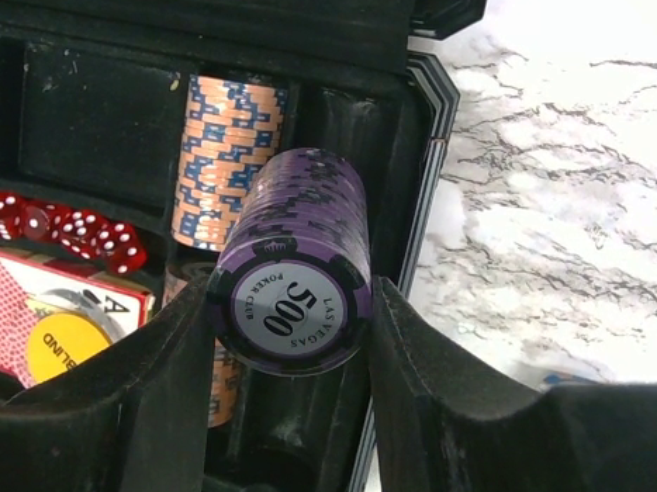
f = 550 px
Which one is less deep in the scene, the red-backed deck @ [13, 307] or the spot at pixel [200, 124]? The spot at pixel [200, 124]
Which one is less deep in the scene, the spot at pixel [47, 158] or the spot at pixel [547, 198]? The spot at pixel [547, 198]
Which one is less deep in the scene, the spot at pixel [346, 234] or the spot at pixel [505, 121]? The spot at pixel [346, 234]
